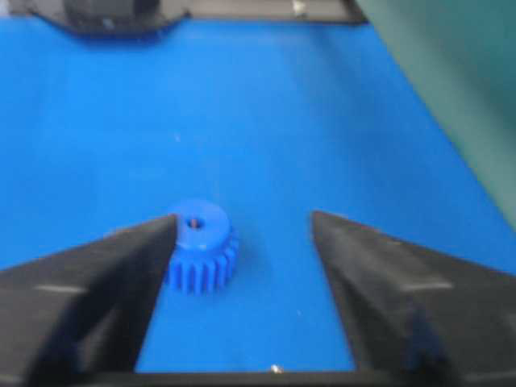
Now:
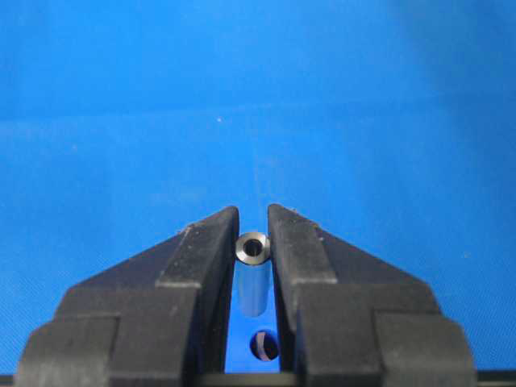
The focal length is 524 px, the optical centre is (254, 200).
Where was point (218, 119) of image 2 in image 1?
[179, 141]
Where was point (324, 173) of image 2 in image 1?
[245, 171]
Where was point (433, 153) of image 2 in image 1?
[316, 164]
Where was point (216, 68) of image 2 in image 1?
[179, 115]
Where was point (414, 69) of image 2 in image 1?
[308, 122]
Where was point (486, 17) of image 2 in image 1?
[358, 98]
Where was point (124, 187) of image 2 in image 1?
[114, 172]
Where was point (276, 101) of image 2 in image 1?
[217, 134]
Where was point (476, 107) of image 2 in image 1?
[346, 143]
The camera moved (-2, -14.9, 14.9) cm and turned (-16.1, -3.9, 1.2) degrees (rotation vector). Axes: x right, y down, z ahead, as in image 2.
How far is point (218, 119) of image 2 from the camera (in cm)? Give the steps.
Match in image 1: (179, 141)
Lens distortion: small
Corrected for the turn = (179, 141) rotated by (16.1, 3.9, -1.2) degrees = (208, -15)
Parallax in y = -15 - 119 = -134 px
Pixels from centre = -15 - 200 = -215 px
Depth = (focal length * move down - pixels from centre * move ahead) / parallax = (524 * (-14.9) - (-215) * 14.9) / (-134) = (-7807.6 - (-3203.5)) / (-134) = -4604.1 / (-134) = 34.4 cm
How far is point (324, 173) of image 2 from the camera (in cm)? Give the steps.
Match in image 1: (245, 171)
Lens distortion: small
Corrected for the turn = (245, 171) rotated by (16.1, 3.9, -1.2) degrees = (279, 16)
Parallax in y = 16 - 173 = -157 px
Pixels from centre = 16 - 200 = -184 px
Depth = (focal length * move down - pixels from centre * move ahead) / parallax = (524 * (-14.9) - (-184) * 14.9) / (-157) = (-7807.6 - (-2741.6)) / (-157) = -5066 / (-157) = 32.3 cm
